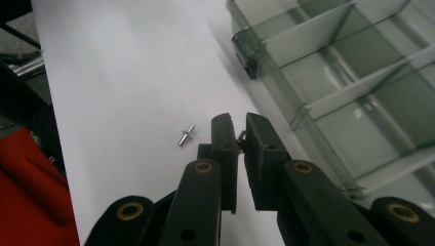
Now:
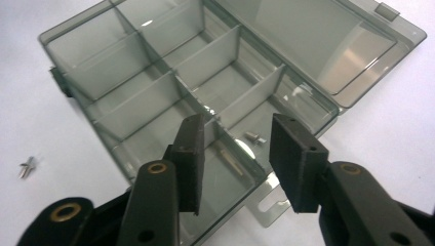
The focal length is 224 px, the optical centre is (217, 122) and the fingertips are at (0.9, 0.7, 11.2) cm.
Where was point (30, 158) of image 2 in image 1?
[192, 126]
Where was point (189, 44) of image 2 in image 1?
[378, 28]
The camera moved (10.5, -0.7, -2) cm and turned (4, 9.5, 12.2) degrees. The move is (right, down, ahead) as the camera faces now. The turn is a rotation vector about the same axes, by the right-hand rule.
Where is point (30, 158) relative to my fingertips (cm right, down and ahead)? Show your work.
In image 1: (192, 126)
Lens distortion: small
Without the rotation = (192, 126) rotated by (-4, -9.5, -12.2) degrees = (157, 151)
Parallax in x = 157 - 30 = 127 px
Pixels from centre = 157 - 217 = -60 px
Depth = (focal length * move right - pixels from centre * move ahead) / parallax = (224 * 10.5 - (-60) * (-2)) / 127 = (2352 - 120) / 127 = 2232 / 127 = 17.6 cm
Right of the camera = (x - centre x) * depth / focal length = (30 - 217) * 17.6 / 224 = -14.7 cm
Down from the camera = (y - centre y) * depth / focal length = (158 - 122) * 17.6 / 224 = 2.8 cm
From the fingertips = (right, down, depth) - fingertips = (-14.7, 2.8, 17.6) - (0.9, 0.7, 11.2) = (-15.6, 2.1, 6.4) cm
Between the fingers? no
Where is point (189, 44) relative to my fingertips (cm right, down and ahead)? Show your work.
In image 1: (378, 28)
Lens distortion: small
Without the rotation = (378, 28) rotated by (-4, -9.5, -12.2) degrees = (306, 29)
Parallax in x = 306 - 189 = 117 px
Pixels from centre = 306 - 217 = 89 px
Depth = (focal length * move right - pixels from centre * move ahead) / parallax = (224 * 10.5 - 89 * (-2)) / 117 = (2352 - (-178)) / 117 = 2530 / 117 = 21.6 cm
Right of the camera = (x - centre x) * depth / focal length = (189 - 217) * 21.6 / 224 = -2.7 cm
Down from the camera = (y - centre y) * depth / focal length = (44 - 122) * 21.6 / 224 = -7.5 cm
From the fingertips = (right, down, depth) - fingertips = (-2.7, -7.5, 21.6) - (0.9, 0.7, 11.2) = (-3.6, -8.2, 10.4) cm
Between the fingers? no
